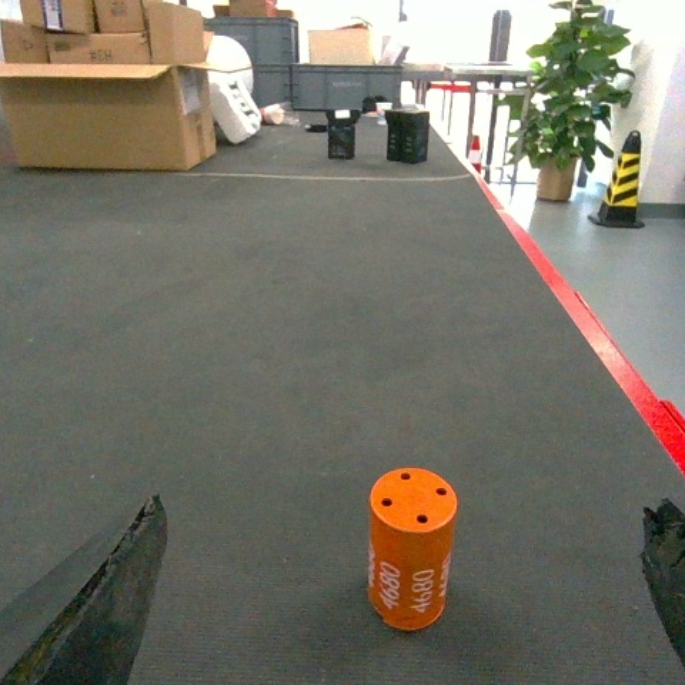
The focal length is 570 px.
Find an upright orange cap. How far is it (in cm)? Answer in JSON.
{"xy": [413, 548], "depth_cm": 27.5}
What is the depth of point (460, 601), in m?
0.320
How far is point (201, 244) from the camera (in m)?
0.921
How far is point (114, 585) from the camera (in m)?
0.081
